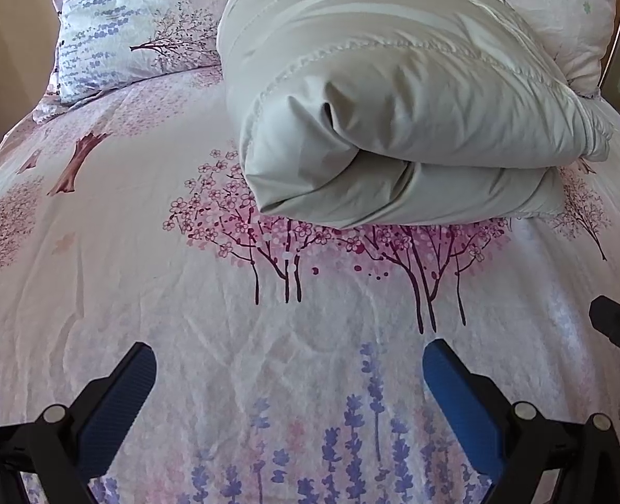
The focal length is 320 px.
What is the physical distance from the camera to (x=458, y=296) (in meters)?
0.17

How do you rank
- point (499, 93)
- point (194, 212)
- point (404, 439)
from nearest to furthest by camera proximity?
point (499, 93) < point (404, 439) < point (194, 212)

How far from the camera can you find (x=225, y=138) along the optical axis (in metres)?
0.26

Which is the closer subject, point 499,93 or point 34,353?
point 499,93

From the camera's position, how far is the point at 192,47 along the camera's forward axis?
32.0 centimetres

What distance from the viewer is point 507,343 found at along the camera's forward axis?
0.502ft

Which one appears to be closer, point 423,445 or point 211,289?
point 423,445

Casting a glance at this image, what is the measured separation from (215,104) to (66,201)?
17.8 cm

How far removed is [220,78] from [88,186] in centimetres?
20.8

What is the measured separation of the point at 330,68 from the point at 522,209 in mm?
174

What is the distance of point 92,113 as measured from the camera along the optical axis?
313 millimetres

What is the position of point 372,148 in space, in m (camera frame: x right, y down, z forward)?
(0.024, -0.038, 0.113)

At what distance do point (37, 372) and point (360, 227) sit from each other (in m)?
0.23

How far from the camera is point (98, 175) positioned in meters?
0.23

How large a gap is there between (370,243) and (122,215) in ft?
0.57

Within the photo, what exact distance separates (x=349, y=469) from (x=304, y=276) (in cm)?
10.5

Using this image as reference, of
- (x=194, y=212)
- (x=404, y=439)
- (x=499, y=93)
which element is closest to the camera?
(x=499, y=93)

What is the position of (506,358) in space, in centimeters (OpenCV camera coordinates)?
(11.1, 5.8, 14.8)

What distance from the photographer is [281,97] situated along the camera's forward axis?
101 millimetres

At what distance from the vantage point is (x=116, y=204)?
212 mm

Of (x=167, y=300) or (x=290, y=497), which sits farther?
(x=167, y=300)

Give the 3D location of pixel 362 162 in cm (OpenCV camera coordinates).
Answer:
(2.3, -3.9, 13.5)

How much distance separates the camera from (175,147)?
0.830ft
